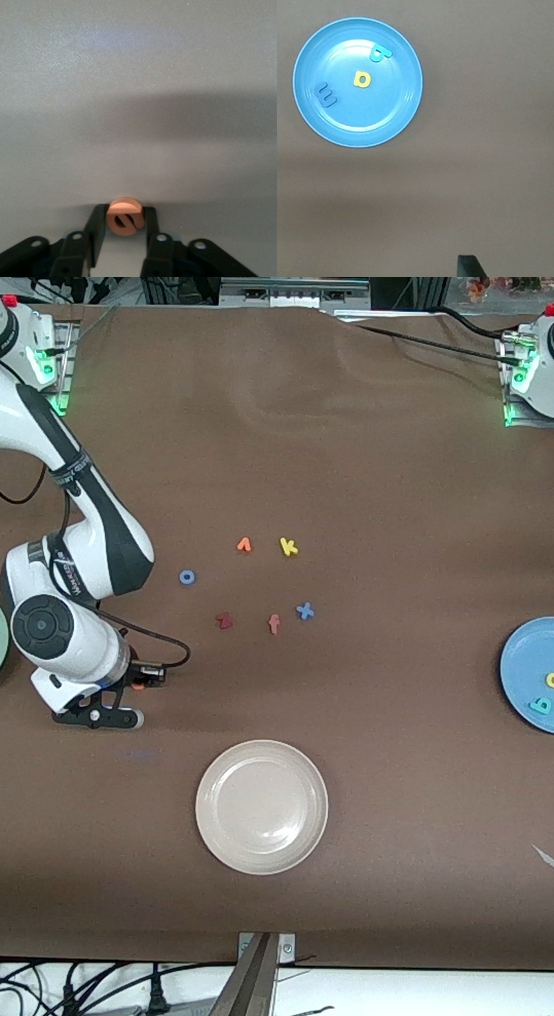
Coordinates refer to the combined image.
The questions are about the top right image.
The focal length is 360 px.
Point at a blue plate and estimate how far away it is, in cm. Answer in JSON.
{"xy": [354, 119], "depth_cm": 56.9}
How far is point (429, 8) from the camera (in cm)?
55.6
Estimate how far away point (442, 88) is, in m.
0.58
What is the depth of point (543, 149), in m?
0.60
